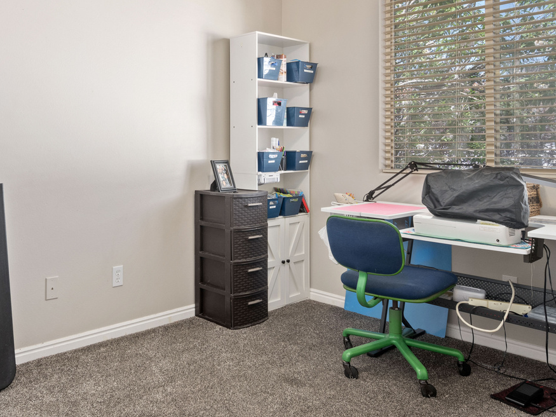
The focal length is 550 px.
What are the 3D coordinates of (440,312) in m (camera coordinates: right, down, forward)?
(0.90, 0.59, 3.62)

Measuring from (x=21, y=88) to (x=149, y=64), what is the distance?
2.91 ft

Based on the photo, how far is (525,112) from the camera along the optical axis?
3.34 metres

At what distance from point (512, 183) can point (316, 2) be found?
205cm

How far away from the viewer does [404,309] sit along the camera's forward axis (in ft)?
11.9

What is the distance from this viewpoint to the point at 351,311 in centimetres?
396

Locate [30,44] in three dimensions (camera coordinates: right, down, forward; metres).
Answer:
(-1.31, -0.86, 2.66)

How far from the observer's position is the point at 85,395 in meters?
2.50

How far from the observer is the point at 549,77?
324 centimetres

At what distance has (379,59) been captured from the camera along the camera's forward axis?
3831 millimetres

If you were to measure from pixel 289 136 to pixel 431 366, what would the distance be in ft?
5.96

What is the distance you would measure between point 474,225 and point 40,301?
220 cm

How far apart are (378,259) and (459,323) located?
43.5 inches

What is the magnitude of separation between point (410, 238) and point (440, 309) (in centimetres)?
73

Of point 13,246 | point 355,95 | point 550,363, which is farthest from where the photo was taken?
point 355,95

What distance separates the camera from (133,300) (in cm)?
333

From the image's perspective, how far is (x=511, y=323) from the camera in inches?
135

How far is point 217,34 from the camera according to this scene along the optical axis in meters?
3.76

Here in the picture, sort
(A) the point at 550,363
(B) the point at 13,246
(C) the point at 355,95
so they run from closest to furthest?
1. (B) the point at 13,246
2. (A) the point at 550,363
3. (C) the point at 355,95

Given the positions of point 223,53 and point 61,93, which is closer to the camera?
point 61,93

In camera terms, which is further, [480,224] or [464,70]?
[464,70]

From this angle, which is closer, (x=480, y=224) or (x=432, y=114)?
(x=480, y=224)

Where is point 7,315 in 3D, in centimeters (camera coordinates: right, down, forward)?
(-129, 51, 250)
